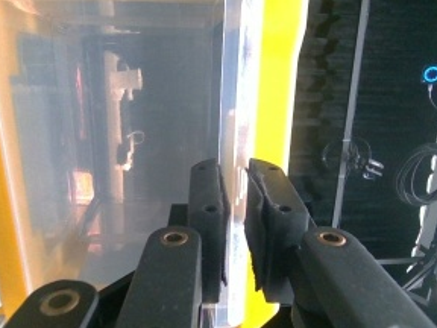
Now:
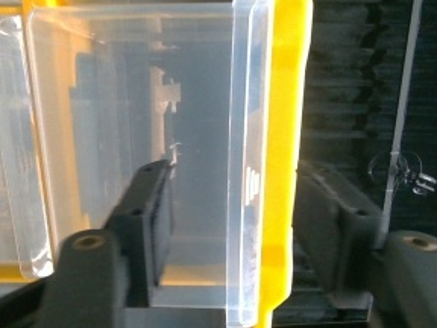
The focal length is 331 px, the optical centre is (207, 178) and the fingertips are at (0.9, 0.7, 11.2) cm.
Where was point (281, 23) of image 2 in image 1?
[273, 9]
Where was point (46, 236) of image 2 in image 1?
out of view
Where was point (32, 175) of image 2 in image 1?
out of view
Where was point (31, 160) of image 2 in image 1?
out of view
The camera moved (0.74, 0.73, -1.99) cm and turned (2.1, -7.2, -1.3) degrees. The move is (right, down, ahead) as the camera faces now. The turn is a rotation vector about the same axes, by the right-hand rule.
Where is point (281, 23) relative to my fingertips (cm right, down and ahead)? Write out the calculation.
In image 1: (273, 9)
Lens distortion: small
Corrected for the turn = (273, 9) rotated by (-2.1, 7.2, 1.3) degrees = (320, 21)
Parallax in x = 320 - 281 = 39 px
Pixels from centre = 320 - 207 = 113 px
Depth = (focal length * move right - pixels from centre * move ahead) / parallax = (331 * 0.74 - 113 * (-1.99)) / 39 = (244.94 - (-224.87)) / 39 = 469.81 / 39 = 12.0 cm
Right of the camera = (x - centre x) * depth / focal length = (281 - 207) * 12.0 / 331 = 2.7 cm
Down from the camera = (y - centre y) * depth / focal length = (23 - 178) * 12.0 / 331 = -5.6 cm
Offset = (right, down, depth) - fingertips = (2.7, -5.6, 12.0) - (0.9, 0.7, 11.2) = (1.8, -6.3, 0.8) cm
Between the fingers? no
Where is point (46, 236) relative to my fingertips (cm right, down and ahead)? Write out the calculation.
In image 1: out of view, so can't triangulate
Estimated depth ≈ 15.6 cm
Right of the camera = (x - centre x) * depth / focal length = (46 - 207) * 15.6 / 331 = -7.6 cm
Down from the camera = (y - centre y) * depth / focal length = (236 - 178) * 15.6 / 331 = 2.7 cm
Offset = (right, down, depth) - fingertips = (-7.6, 2.7, 15.6) - (0.9, 0.7, 11.2) = (-8.5, 2.0, 4.4) cm
Between the fingers? no
